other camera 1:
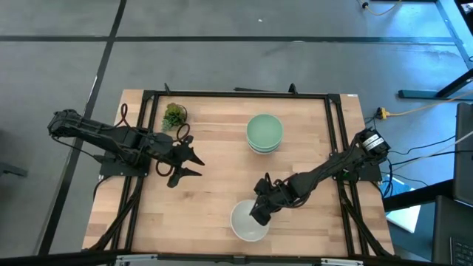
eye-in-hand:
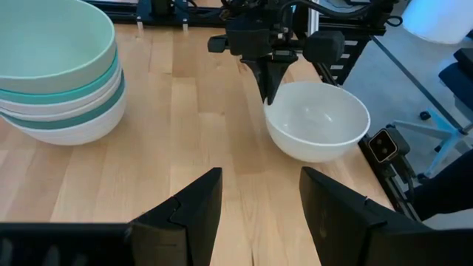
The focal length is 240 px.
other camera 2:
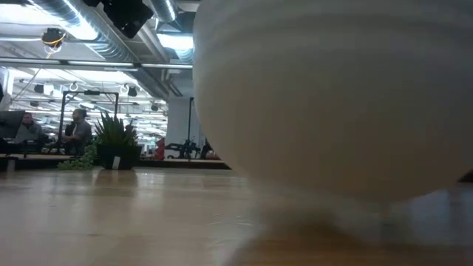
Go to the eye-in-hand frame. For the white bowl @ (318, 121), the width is 0.146 metres.
